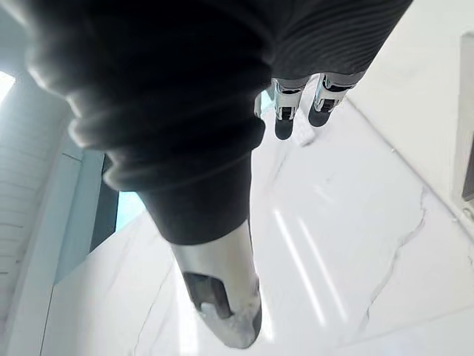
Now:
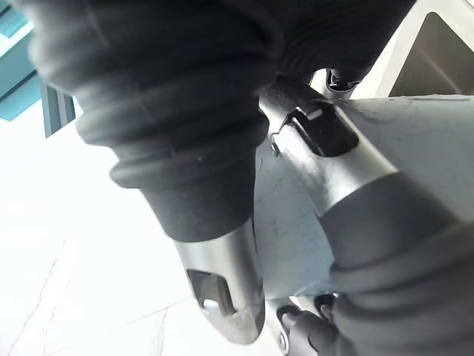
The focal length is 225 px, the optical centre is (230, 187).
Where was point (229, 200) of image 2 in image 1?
on the gripper
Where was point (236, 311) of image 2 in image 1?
moved
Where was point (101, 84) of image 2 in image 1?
on the gripper
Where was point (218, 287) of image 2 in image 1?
moved
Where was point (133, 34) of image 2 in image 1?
on the gripper
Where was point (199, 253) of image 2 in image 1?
moved
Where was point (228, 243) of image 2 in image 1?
moved
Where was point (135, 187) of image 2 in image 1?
on the gripper
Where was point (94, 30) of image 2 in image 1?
on the gripper
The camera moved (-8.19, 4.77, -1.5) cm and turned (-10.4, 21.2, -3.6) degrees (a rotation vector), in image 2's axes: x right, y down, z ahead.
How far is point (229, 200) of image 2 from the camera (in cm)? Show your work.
In image 1: it moves with the camera, so can't triangulate
Depth: about 6.0 cm
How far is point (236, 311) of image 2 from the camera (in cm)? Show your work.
In image 1: it moved, so can't triangulate
Depth: about 7.3 cm
